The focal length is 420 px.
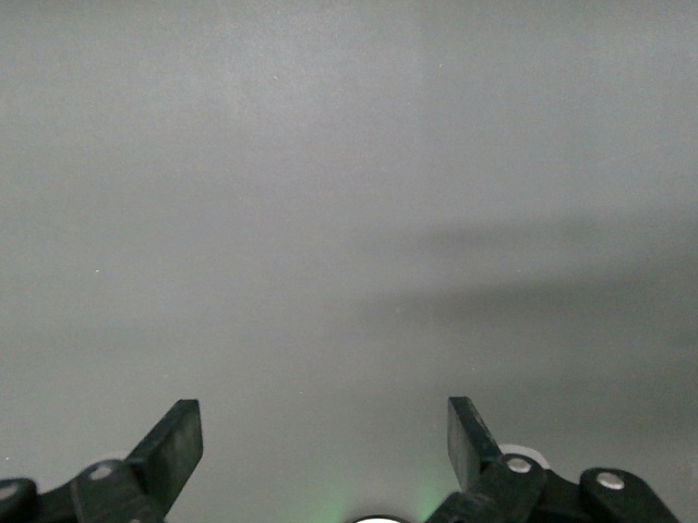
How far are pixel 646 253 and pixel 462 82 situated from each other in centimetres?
30.2

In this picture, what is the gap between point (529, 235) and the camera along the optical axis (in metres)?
0.507

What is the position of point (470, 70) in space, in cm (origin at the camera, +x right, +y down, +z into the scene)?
(12.9, -21.4, 45.8)

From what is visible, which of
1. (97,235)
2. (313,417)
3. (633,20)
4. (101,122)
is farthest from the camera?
(313,417)

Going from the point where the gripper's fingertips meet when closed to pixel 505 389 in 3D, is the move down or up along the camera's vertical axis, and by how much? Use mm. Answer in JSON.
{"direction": "down", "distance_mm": 105}

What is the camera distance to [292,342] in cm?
56.8

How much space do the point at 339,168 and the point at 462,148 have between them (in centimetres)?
14.3

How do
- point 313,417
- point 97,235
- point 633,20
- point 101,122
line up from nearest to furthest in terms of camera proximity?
point 633,20, point 101,122, point 97,235, point 313,417

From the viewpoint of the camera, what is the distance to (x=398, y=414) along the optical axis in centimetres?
59.3

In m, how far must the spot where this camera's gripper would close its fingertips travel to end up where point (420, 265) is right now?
0.380

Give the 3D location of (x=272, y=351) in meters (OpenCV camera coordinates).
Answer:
(-0.109, 0.116, 0.574)

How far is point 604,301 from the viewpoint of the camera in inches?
20.74

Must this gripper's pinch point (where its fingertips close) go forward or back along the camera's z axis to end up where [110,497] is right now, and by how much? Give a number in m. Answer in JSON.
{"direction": "back", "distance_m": 0.070}

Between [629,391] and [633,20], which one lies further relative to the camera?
[629,391]

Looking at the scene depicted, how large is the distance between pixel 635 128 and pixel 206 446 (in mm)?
700

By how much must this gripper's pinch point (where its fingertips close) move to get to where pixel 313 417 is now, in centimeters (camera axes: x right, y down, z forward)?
(-4.5, 15.4, 43.8)

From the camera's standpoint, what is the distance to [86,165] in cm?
51.2

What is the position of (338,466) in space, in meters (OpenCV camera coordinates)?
(-0.020, 0.299, 0.626)

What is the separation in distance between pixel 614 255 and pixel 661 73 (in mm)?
203

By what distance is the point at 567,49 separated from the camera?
1.465 ft

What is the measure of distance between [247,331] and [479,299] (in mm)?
307

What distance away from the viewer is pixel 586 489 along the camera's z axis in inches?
3.75

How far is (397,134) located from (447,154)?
6.2 cm

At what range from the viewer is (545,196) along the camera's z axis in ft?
1.617

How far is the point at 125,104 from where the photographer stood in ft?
1.603

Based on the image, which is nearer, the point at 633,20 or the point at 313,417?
the point at 633,20

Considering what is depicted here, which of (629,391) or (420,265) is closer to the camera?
(420,265)
